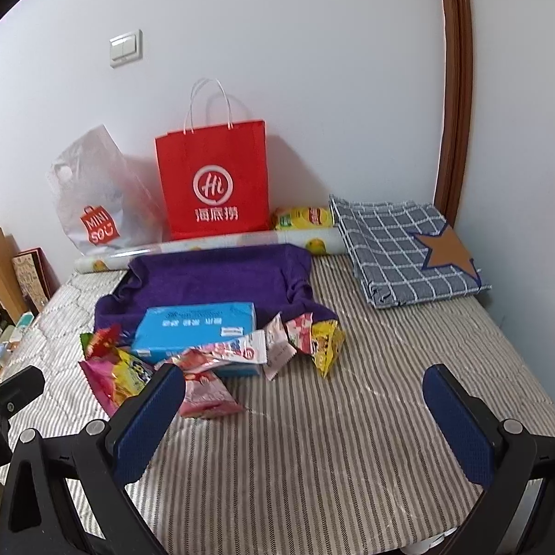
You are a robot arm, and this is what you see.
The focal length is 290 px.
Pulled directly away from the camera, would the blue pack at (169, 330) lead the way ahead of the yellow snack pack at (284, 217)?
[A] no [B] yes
A
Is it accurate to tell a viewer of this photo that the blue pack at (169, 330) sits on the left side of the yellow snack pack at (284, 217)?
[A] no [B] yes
B
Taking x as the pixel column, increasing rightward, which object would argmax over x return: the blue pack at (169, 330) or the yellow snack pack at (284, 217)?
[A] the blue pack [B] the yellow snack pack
B
